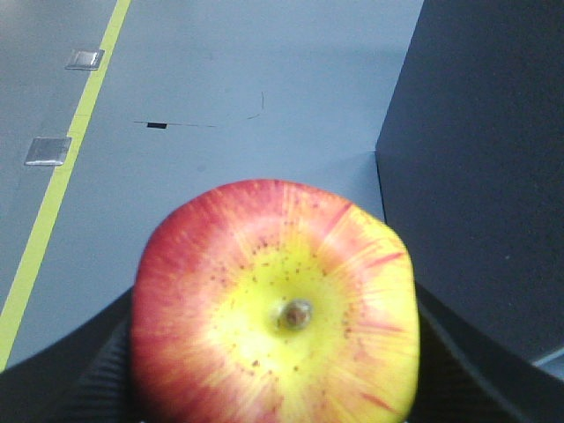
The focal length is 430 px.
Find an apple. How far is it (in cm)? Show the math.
Position in the image: (275, 315)
Edges: (132, 300), (415, 300)
Size in pixels = 415 - 132 = 283 px
Physical size ≈ 6.7 cm
Depth = focal length × physical size / size in pixels = 430 × 6.7 / 283 = 10.2 cm
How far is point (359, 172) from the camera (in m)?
1.356
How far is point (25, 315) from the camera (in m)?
1.073
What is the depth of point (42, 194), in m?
1.279
